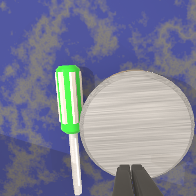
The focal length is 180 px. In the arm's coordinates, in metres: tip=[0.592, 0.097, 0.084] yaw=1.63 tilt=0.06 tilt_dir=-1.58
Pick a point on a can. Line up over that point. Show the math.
Can: at (136, 123)
Going straight down, the gripper lands at: (129, 147)
Offset right in the picture ~ 0.005 m
Offset up in the picture ~ 0.019 m
Picture right, in the arm's axes = (cos(yaw), sin(yaw)) = (cos(1.63), sin(1.63)) = (-0.059, 0.998)
Picture up, in the arm's axes = (-sin(yaw), cos(yaw)) = (-0.998, -0.059)
Move = offset right * picture right + offset up * picture up = 0.005 * (-0.059, 0.998) + 0.019 * (-0.998, -0.059) = (-0.019, 0.004) m
New position = tip + move = (0.592, 0.097) + (-0.019, 0.004) = (0.573, 0.101) m
Distance to move = sqrt((-0.019)**2 + 0.004**2) = 0.019 m
Lined up already (within 0.02 m)? 0.019 < 0.02, so yes
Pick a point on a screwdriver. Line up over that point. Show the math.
Screwdriver: at (71, 114)
Going straight down, the gripper lands at: (129, 147)
Offset right in the picture ~ -0.047 m
Offset up in the picture ~ 0.020 m
Picture right, in the arm's axes = (cos(yaw), sin(yaw)) = (cos(1.63), sin(1.63)) = (-0.059, 0.998)
Picture up, in the arm's axes = (-sin(yaw), cos(yaw)) = (-0.998, -0.059)
Move = offset right * picture right + offset up * picture up = -0.047 * (-0.059, 0.998) + 0.020 * (-0.998, -0.059) = (-0.017, -0.048) m
New position = tip + move = (0.592, 0.097) + (-0.017, -0.048) = (0.575, 0.049) m
Distance to move = sqrt((-0.017)**2 + (-0.048)**2) = 0.051 m
Lined up already (within 0.02 m)? 0.051 >= 0.02, so no
